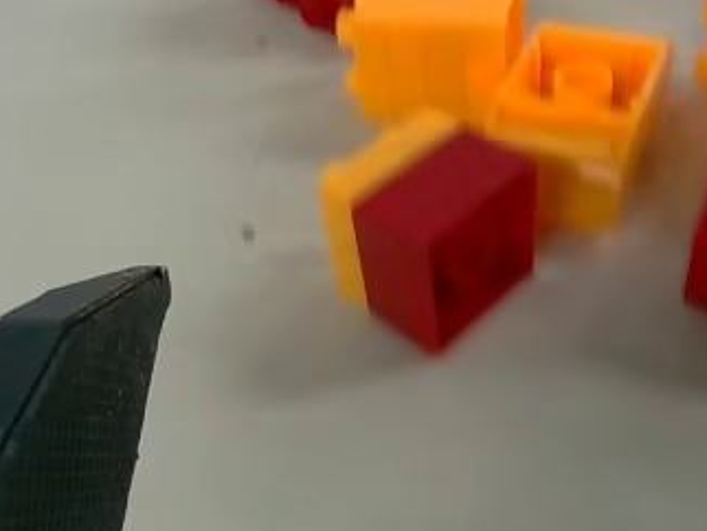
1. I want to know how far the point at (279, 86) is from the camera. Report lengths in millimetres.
250 mm or so.
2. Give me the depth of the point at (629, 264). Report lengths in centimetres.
The depth is 17.9 cm.
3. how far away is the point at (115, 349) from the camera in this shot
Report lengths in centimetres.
8.7 cm or so.
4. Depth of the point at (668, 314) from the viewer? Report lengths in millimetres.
The point at (668, 314) sits about 168 mm away.
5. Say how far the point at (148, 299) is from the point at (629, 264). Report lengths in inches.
It's about 4.5 in.
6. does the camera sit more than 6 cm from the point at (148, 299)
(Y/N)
Y.
